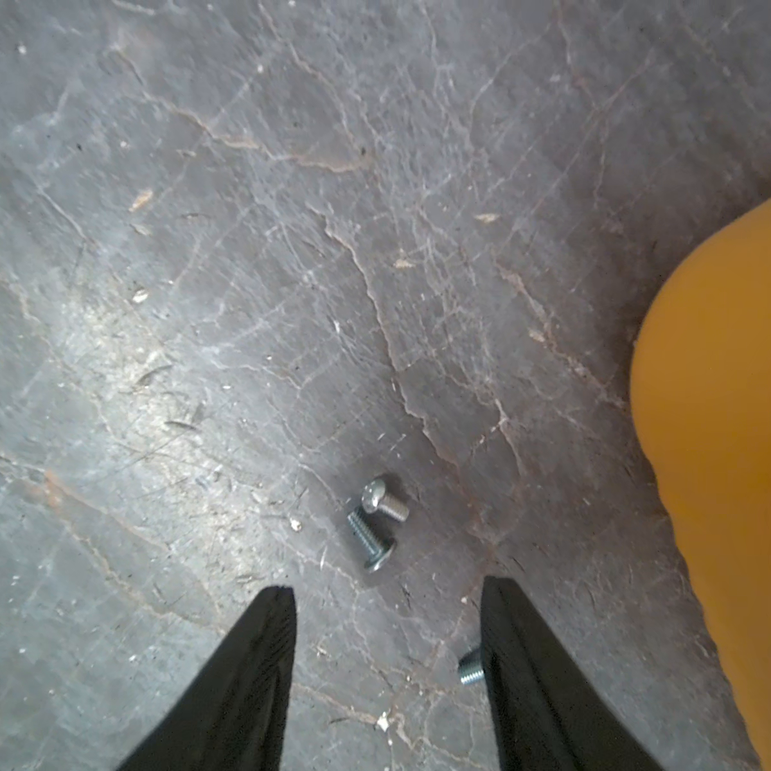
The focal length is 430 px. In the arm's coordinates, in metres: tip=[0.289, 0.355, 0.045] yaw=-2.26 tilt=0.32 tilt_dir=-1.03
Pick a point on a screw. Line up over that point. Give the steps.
Screw: pixel (378, 502)
Where the gripper would land: (380, 545)
Gap right in the image ≈ 0.000 m
Gap up in the image ≈ 0.011 m
Image right, in the arm's axes = (cos(yaw), sin(yaw)) = (cos(-2.26), sin(-2.26)) = (-0.636, -0.772)
Image up, in the arm's axes = (-sin(yaw), cos(yaw)) = (0.772, -0.636)
Move = gap right × image right + gap up × image up = 0.000 × (-0.636, -0.772) + 0.011 × (0.772, -0.636) = (0.008, -0.007) m
Goal = tip + move = (0.289, 0.355) + (0.008, -0.007) = (0.297, 0.348) m
Distance to move = √(0.008² + (-0.007)²) = 0.011 m
Lined up before the move (within 0.02 m)? 0.011 < 0.02, so yes
